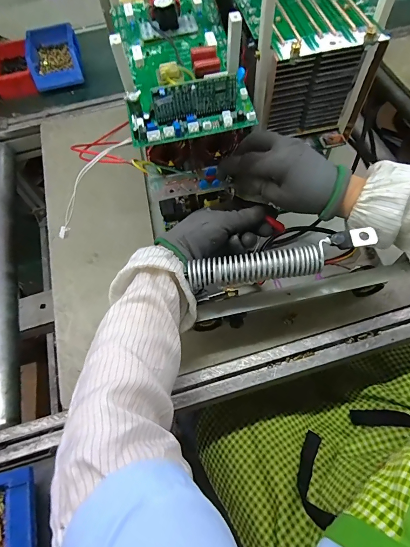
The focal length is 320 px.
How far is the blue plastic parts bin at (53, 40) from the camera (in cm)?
73.4
